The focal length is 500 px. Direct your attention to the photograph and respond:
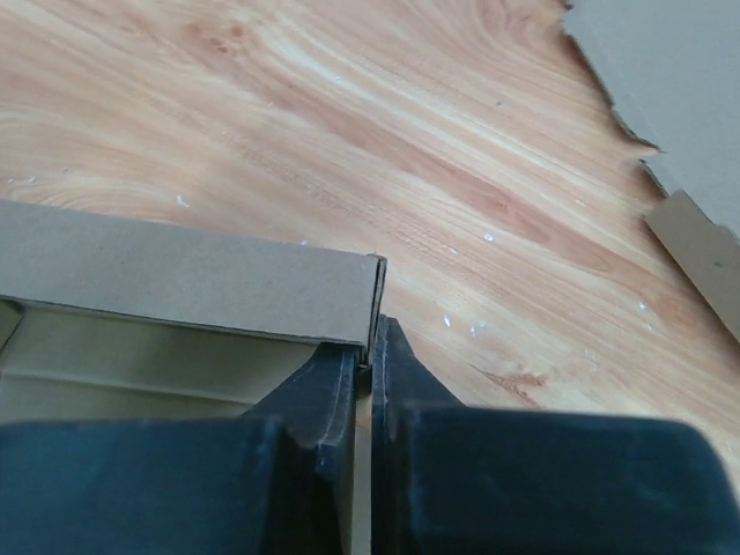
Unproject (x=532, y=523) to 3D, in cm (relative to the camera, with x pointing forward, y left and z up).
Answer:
(3.0, -1.0, -1.5)

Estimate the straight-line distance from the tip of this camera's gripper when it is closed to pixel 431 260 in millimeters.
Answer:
67

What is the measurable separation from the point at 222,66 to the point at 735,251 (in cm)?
21.6

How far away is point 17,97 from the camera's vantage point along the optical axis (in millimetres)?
205

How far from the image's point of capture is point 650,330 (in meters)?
0.20

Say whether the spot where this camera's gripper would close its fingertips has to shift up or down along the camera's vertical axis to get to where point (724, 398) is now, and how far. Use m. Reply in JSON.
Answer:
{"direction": "down", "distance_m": 0.031}

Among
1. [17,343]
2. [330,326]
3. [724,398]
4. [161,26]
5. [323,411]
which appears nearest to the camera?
[323,411]

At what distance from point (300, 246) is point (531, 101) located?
0.16 metres

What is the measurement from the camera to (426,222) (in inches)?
8.14

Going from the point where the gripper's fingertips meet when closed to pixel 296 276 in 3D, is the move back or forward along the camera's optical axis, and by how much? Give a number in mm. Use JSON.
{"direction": "back", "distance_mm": 43}

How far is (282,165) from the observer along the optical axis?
8.18 inches

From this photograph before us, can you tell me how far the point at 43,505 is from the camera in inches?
1.19

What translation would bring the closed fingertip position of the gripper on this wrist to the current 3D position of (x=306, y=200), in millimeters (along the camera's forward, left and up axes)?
(55, 18, 49)

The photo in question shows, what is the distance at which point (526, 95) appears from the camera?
227mm

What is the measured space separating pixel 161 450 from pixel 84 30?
9.75 inches

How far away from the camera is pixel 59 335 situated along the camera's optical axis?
0.583 feet

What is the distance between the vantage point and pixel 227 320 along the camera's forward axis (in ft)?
0.33

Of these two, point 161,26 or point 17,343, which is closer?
point 17,343

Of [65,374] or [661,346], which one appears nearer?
[65,374]

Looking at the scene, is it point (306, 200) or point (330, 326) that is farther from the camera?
point (306, 200)

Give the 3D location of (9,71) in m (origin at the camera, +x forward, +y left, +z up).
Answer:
(0.208, 0.155, 0.089)

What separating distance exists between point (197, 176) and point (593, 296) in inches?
6.72

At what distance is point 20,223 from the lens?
106 millimetres

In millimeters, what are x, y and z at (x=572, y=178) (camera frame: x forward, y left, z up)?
(218, -89, 43)

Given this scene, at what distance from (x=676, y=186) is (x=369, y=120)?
0.14m

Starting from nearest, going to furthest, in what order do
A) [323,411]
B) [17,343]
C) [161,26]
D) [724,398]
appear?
[323,411]
[17,343]
[724,398]
[161,26]

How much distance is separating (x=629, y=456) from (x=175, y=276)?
93 millimetres
